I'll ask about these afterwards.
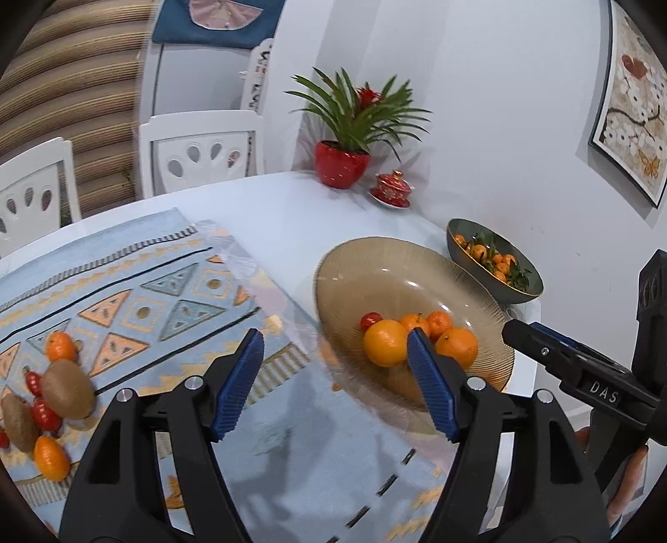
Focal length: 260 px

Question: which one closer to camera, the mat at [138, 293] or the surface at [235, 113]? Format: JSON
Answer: {"answer": "mat at [138, 293]"}

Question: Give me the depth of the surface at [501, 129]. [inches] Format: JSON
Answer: {"answer_in": 18.3}

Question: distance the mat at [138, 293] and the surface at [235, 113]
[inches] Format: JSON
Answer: {"answer_in": 22.1}

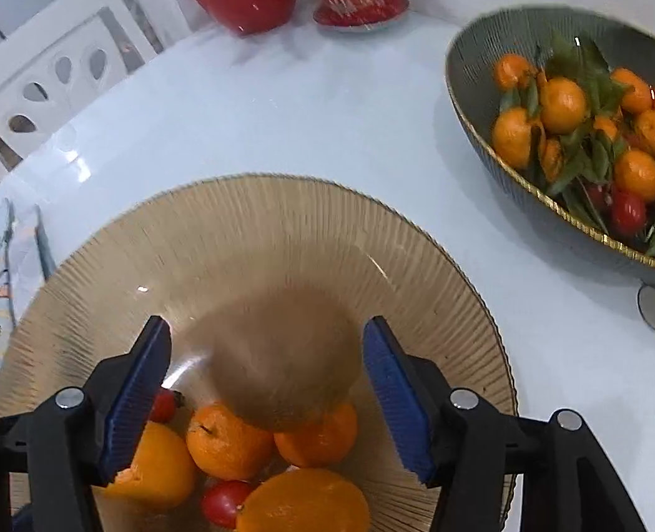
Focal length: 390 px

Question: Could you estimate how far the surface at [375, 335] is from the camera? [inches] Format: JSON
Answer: {"answer_in": 4.3}

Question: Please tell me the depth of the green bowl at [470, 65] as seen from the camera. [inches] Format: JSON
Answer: {"answer_in": 9.5}

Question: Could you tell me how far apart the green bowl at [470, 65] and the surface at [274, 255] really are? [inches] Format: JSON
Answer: {"answer_in": 7.7}

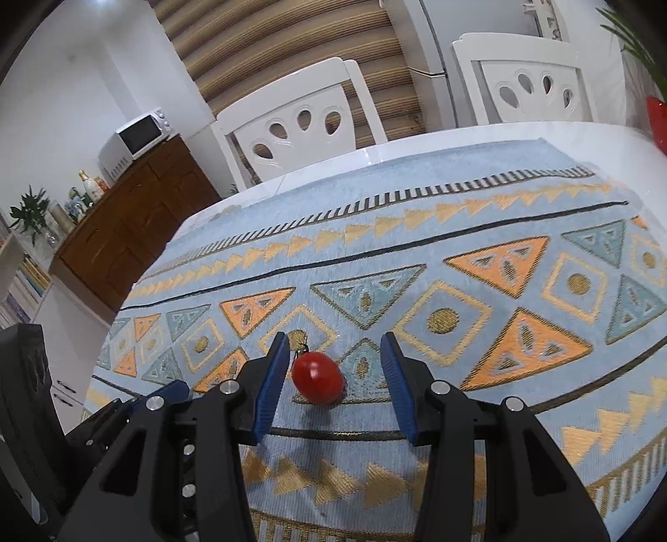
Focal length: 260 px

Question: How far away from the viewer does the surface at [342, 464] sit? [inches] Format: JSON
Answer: {"answer_in": 4.4}

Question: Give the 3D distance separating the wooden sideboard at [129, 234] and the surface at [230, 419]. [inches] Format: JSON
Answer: {"answer_in": 53.8}

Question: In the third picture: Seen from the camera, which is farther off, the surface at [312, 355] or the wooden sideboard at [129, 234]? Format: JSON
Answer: {"answer": "wooden sideboard at [129, 234]"}

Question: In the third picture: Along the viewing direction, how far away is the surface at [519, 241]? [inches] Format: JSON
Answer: {"answer_in": 5.8}

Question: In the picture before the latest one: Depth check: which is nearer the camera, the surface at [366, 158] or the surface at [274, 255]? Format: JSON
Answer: {"answer": "surface at [274, 255]"}

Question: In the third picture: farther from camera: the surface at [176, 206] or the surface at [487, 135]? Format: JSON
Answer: {"answer": "surface at [176, 206]"}

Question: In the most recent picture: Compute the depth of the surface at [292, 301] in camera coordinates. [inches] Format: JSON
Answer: {"answer_in": 7.7}

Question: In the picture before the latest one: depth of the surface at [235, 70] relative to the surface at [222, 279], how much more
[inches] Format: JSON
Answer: {"answer_in": 7.3}

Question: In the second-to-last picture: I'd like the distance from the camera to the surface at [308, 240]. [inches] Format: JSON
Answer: {"answer_in": 8.1}

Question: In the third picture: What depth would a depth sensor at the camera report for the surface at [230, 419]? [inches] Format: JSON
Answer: {"answer_in": 2.5}

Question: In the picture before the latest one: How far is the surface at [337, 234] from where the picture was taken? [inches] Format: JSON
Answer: {"answer_in": 7.8}

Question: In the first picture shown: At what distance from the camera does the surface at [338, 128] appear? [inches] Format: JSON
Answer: {"answer_in": 23.3}

